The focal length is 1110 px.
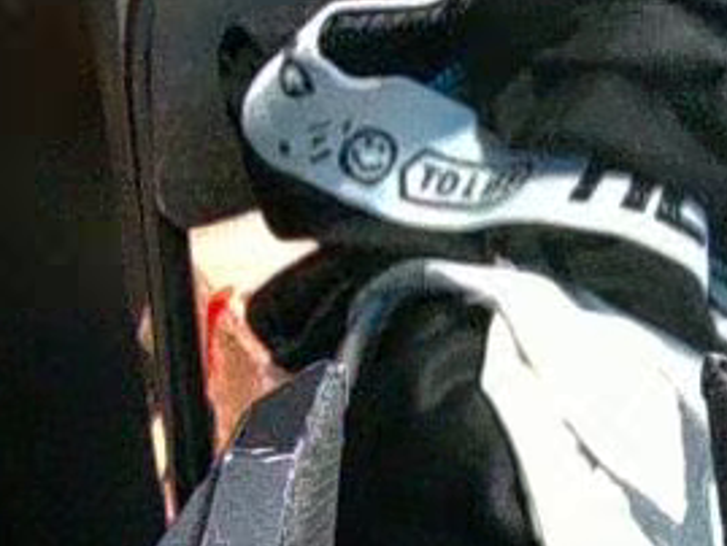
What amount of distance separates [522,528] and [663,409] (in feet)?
0.122

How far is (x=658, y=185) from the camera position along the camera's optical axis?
229mm

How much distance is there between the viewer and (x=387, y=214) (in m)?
0.255

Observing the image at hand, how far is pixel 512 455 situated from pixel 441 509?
0.022m

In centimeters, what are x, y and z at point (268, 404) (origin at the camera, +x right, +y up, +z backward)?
(-0.8, -1.2, -10.1)

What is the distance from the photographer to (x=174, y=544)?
8.2 centimetres

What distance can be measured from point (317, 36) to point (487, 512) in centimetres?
10.1

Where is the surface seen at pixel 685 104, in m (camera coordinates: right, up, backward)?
(0.067, 0.035, -0.227)

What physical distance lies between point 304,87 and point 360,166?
27 mm

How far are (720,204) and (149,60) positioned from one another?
0.268 meters

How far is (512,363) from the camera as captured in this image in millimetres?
226

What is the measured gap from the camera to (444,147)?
25.4 centimetres

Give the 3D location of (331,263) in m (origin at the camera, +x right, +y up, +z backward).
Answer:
(-0.008, 0.002, -0.276)

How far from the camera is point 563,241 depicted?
0.236m

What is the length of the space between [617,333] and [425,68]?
0.249 ft

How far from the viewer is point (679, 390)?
22.3 centimetres

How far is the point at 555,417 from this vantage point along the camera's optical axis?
21.8 cm

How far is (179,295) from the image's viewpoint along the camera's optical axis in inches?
18.62
